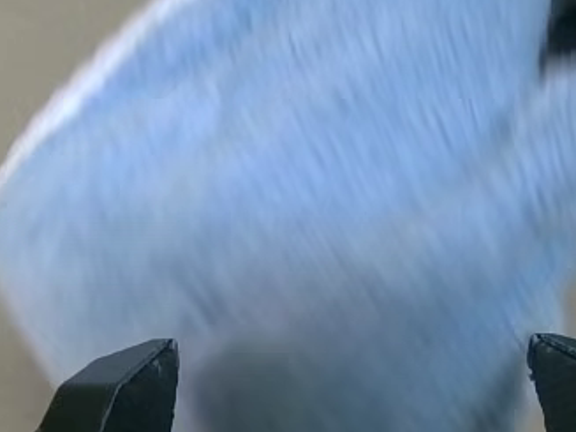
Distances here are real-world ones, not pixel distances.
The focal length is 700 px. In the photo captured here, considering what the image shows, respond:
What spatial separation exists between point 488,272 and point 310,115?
0.130ft

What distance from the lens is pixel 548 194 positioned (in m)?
0.100

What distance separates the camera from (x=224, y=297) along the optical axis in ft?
0.357

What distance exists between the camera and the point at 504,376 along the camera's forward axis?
0.099 m

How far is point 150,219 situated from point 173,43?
3.7 cm

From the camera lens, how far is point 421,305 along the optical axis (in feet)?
0.325

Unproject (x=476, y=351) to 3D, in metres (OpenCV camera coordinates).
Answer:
(0.027, 0.020, 0.098)

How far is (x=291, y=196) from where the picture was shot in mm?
112

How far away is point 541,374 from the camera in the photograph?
0.095 m

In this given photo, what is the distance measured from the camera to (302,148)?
0.379 ft

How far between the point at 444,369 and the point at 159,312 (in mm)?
47

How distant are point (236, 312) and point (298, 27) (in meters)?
0.053

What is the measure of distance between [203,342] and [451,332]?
0.125 feet

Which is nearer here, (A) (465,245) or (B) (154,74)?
(A) (465,245)

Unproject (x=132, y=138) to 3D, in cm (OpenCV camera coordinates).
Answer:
(-2.8, -1.4, 12.8)

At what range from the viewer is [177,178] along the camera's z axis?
0.397 ft

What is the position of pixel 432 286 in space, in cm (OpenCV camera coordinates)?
(2.1, 1.0, 10.0)

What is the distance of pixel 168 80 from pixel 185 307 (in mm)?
46

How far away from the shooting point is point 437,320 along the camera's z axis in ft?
0.324
